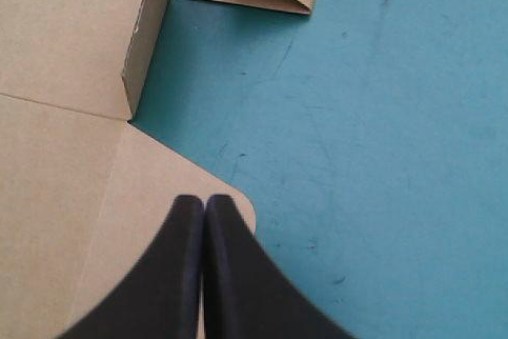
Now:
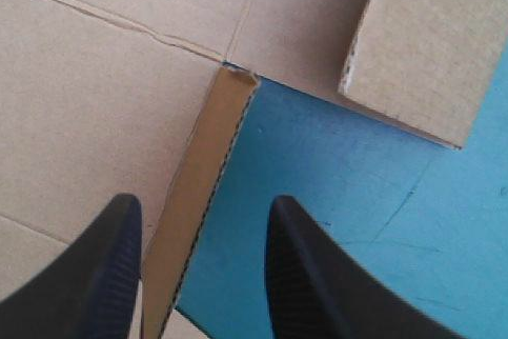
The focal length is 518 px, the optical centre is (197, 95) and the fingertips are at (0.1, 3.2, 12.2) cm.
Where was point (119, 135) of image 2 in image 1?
[111, 43]
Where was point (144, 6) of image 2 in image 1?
out of view
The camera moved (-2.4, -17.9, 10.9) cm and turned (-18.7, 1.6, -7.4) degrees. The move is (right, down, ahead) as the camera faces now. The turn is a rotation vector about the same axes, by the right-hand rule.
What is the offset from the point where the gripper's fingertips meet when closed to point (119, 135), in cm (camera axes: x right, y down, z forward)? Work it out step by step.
Match in image 1: (111, 43)
Lens distortion: small
Without the rotation = (111, 43) rotated by (18.7, -1.6, 7.4) degrees = (107, -154)
Shift in y = -154 − 135 = -289 px
Pixels from centre = -154 − 95 = -249 px
Depth = (focal length × move down − pixels from centre × move ahead) / shift = (518 × (-17.9) − (-249) × 10.9) / (-289) = (-9272.2 − (-2714.1)) / (-289) = -6558.1 / (-289) = 22.7 cm
Right of the camera = (x − centre x) × depth / focal length = (119 − 197) × 22.7 / 518 = -3.4 cm
Down from the camera = (y − centre y) × depth / focal length = (135 − 95) × 22.7 / 518 = 1.8 cm
Offset = (right, down, depth) − fingertips = (-3.4, 1.8, 22.7) − (0.1, 3.2, 12.2) = (-3.5, -1.4, 10.5) cm
Would the fingertips close on that exact spot? no
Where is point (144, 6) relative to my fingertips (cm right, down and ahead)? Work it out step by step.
Match in image 1: out of view, so can't triangulate
Depth ≈ 22.7 cm
Right of the camera = (x − centre x) × depth / focal length = (144 − 197) × 22.7 / 518 = -2.3 cm
Down from the camera = (y − centre y) × depth / focal length = (6 − 95) × 22.7 / 518 = -3.9 cm
Offset = (right, down, depth) − fingertips = (-2.3, -3.9, 22.7) − (0.1, 3.2, 12.2) = (-2.4, -7.1, 10.5) cm
Would the fingertips close on that exact spot? no
